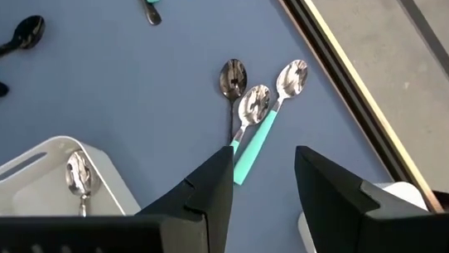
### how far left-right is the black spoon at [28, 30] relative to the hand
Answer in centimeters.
left 29.2 centimeters

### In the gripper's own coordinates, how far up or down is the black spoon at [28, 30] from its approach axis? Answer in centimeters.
up 3.8 centimeters

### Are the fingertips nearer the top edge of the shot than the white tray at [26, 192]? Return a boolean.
true

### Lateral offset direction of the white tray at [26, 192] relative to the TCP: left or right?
left

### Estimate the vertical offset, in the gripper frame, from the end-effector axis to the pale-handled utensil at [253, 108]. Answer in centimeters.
down 6.5 centimeters

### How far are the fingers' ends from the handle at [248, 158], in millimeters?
254 millimeters

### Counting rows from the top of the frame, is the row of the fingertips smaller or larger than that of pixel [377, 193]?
smaller

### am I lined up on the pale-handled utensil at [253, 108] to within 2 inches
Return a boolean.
false

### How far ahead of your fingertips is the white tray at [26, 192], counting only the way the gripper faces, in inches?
7.0 inches

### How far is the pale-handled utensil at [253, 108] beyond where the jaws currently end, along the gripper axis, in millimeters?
256 millimeters

